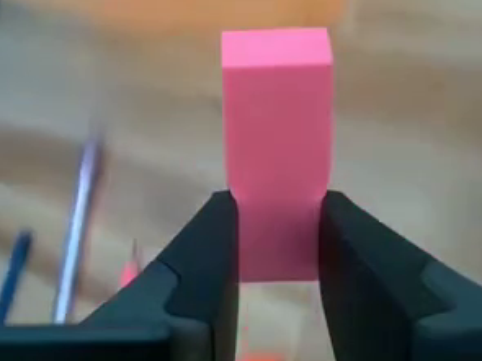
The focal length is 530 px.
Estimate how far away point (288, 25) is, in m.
0.267
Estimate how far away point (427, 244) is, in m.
0.215
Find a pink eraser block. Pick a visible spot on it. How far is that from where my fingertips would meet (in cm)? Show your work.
Where the fingertips would meet: pixel (284, 215), depth ≈ 10.9 cm
Pink eraser block: pixel (278, 84), depth ≈ 9.0 cm
Ahead = object depth − fingertip depth = 9.0 − 10.9 = -1.9 cm
Right of the fingertips ≈ -0.3 cm
Down from the fingertips ≈ -2.6 cm
Total distance = √(ahead² + right² + down²) = √((-1.9)² + (-0.3)² + (-2.6)²) = 3.2 cm
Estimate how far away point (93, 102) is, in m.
0.331
